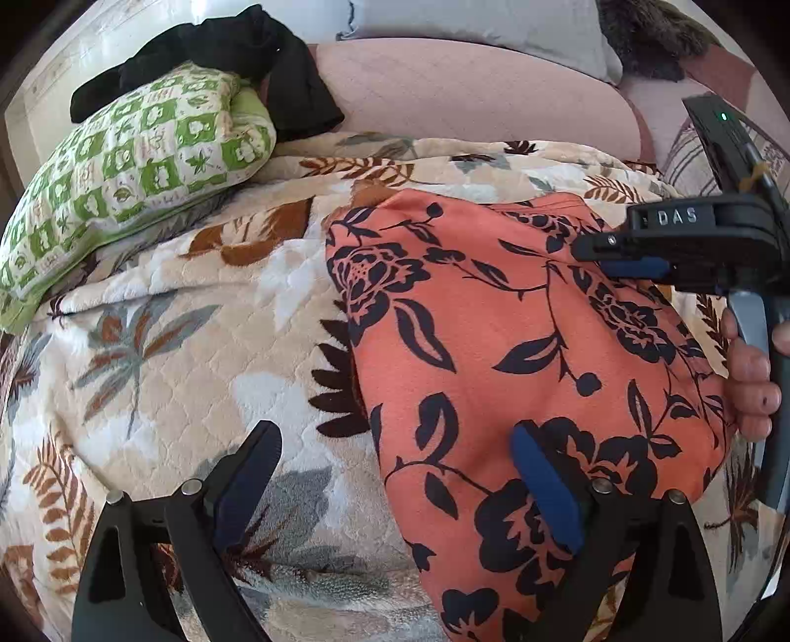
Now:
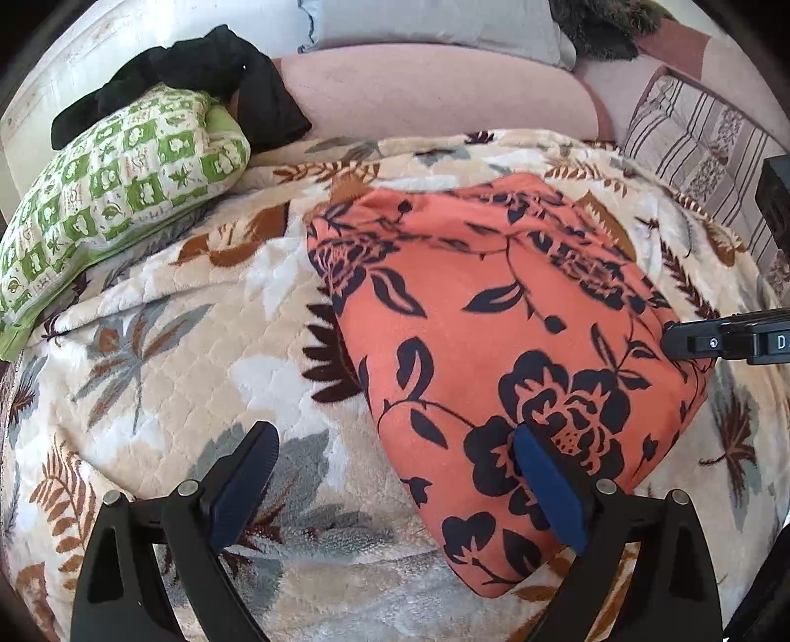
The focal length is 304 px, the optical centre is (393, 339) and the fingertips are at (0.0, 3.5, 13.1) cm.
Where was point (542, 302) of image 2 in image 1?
[578, 357]
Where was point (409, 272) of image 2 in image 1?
[438, 309]
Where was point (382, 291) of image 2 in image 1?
[407, 330]
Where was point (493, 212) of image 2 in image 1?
[532, 234]
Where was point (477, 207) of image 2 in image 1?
[515, 225]
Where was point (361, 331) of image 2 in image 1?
[378, 372]
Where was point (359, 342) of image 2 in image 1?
[375, 385]
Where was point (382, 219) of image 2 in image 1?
[408, 221]
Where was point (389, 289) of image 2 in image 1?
[416, 329]
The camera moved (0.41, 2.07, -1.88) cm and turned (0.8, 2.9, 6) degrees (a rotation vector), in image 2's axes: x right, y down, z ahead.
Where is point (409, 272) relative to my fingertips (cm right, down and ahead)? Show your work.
In image 1: (438, 309)
Lens distortion: small
Corrected for the turn = (438, 309) rotated by (-0.8, -2.9, -6) degrees = (419, 310)
Shift in y = 310 − 272 = 38 px
Pixels from centre = 310 − 339 = -29 px
Depth = (focal length × move down − pixels from centre × move ahead) ÷ shift = (304 × 2.07 − (-29) × (-1.88)) ÷ 38 = (629.28 − 54.52) ÷ 38 = 574.76 ÷ 38 = 15.1 cm
Right of the camera = (x − centre x) × depth ÷ focal length = (409 − 393) × 15.1 ÷ 304 = 0.8 cm
Down from the camera = (y − centre y) × depth ÷ focal length = (272 − 339) × 15.1 ÷ 304 = -3.3 cm
From the fingertips = (right, down, depth) − fingertips = (0.8, -3.3, 15.1) − (0.0, 3.5, 13.1) = (0.8, -6.8, 2.0) cm
Between the fingers? no
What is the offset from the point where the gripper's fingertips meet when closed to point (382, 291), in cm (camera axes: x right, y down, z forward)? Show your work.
In image 1: (407, 330)
Lens distortion: small
Corrected for the turn = (407, 330) rotated by (-0.8, -2.9, -6) degrees = (391, 334)
Shift in y = 334 − 291 = 43 px
Pixels from centre = 334 − 339 = -5 px
Depth = (focal length × move down − pixels from centre × move ahead) ÷ shift = (304 × 2.07 − (-5) × (-1.88)) ÷ 43 = (629.28 − 9.4) ÷ 43 = 619.88 ÷ 43 = 14.4 cm
Right of the camera = (x − centre x) × depth ÷ focal length = (382 − 393) × 14.4 ÷ 304 = -0.5 cm
Down from the camera = (y − centre y) × depth ÷ focal length = (291 − 339) × 14.4 ÷ 304 = -2.3 cm
From the fingertips = (right, down, depth) − fingertips = (-0.5, -2.3, 14.4) − (0.0, 3.5, 13.1) = (-0.5, -5.8, 1.3) cm
Between the fingers? no
